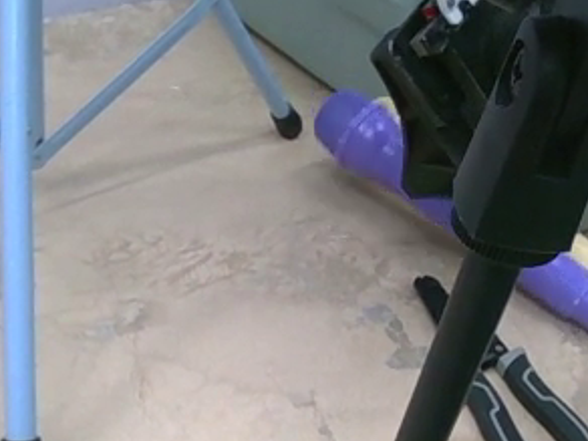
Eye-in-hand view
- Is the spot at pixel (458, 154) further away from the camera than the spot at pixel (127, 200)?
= nope
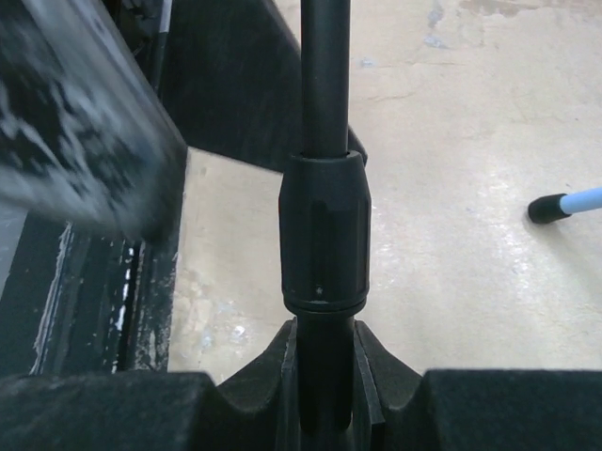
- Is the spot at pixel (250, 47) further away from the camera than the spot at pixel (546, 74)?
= nope
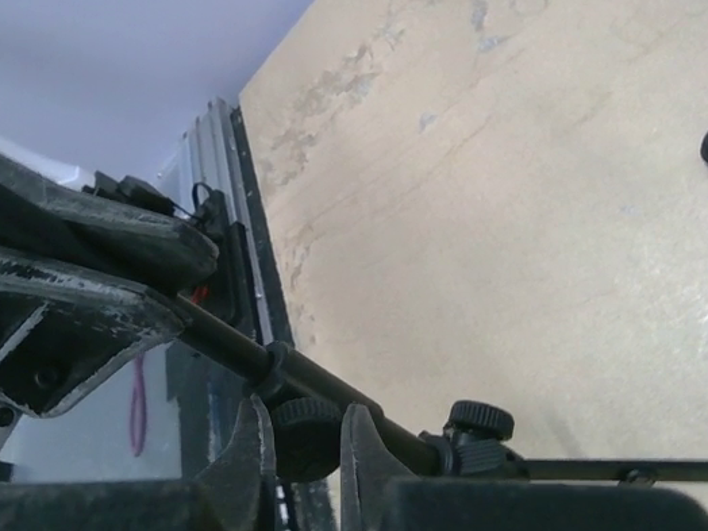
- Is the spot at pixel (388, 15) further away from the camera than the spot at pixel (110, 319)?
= yep
